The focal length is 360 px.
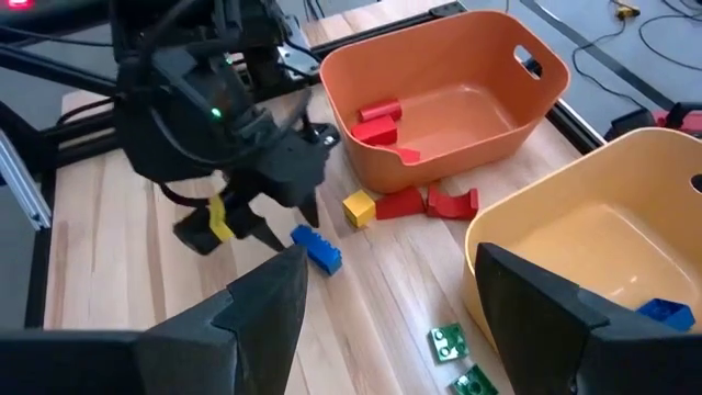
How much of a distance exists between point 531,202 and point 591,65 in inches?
78.69

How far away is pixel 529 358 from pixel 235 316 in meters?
0.063

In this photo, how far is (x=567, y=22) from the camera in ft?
6.891

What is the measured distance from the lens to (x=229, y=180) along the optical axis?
12.68 inches

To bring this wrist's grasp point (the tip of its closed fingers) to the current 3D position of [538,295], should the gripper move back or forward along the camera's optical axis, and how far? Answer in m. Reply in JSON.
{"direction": "back", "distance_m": 0.035}

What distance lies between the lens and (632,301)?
1.256ft

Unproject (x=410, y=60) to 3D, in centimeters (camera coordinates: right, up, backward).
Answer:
(7.9, 20.2, -51.5)

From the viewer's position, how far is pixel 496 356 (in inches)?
14.46

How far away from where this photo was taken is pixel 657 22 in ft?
6.655

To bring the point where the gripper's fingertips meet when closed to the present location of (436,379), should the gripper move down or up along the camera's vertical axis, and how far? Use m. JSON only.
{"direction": "down", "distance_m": 0.164}

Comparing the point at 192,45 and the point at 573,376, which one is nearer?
the point at 573,376

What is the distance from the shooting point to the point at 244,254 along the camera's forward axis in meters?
0.454

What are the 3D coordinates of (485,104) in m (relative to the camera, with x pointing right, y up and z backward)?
(0.202, 0.149, -0.554)

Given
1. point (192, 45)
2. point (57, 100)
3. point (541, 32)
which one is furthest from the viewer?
point (541, 32)

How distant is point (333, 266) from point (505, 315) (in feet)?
1.119

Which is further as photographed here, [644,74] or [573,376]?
[644,74]

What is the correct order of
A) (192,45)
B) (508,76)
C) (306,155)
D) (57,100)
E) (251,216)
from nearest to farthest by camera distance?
(192,45) → (306,155) → (251,216) → (508,76) → (57,100)

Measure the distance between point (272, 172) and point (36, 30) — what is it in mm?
793

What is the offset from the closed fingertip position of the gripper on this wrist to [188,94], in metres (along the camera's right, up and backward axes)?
(-0.113, 0.083, -0.106)

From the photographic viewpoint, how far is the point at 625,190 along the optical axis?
1.376ft

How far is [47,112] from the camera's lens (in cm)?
60.4

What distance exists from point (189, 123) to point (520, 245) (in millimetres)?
377

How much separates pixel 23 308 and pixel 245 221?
35.0cm

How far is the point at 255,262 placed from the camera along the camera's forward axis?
44.6 cm

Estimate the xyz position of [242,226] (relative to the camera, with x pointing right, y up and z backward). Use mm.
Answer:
(-101, -23, -319)

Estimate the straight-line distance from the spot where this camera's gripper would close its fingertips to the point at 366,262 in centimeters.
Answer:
33.1

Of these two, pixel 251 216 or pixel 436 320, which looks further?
pixel 436 320
